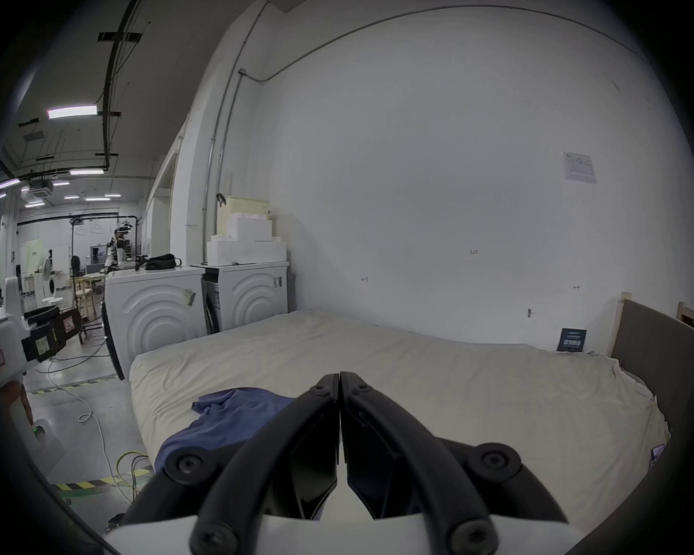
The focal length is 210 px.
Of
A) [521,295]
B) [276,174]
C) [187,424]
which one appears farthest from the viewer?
[276,174]

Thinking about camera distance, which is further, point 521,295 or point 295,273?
point 295,273

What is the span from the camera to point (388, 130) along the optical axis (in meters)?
1.149

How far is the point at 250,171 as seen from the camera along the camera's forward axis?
2.005m

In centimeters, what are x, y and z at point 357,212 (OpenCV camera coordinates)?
(6.7, -41.8, 133.6)

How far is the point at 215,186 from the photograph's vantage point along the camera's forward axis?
1734 millimetres

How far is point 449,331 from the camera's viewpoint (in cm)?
106.8

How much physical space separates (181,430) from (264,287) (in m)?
1.112

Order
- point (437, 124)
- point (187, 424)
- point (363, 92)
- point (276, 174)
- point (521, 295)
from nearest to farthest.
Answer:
point (187, 424) < point (521, 295) < point (437, 124) < point (363, 92) < point (276, 174)

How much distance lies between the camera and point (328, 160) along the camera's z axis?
55.99 inches

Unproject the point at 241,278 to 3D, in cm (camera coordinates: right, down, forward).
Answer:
(-65.2, 0.6, 122.4)

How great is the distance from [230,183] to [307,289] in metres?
1.404

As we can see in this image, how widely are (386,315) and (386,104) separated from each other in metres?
1.397

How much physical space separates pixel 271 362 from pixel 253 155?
219.9 centimetres

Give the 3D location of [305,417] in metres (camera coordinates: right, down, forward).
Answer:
(-0.015, 0.050, 0.065)

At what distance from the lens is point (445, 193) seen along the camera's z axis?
102.5 cm

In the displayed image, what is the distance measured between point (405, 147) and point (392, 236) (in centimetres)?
56.2

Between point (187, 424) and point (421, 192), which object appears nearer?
point (187, 424)

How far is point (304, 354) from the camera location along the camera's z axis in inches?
32.50

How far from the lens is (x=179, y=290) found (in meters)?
0.887

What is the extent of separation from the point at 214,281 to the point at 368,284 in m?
0.942

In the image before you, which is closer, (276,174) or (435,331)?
(435,331)

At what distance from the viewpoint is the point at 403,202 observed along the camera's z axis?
1162 millimetres
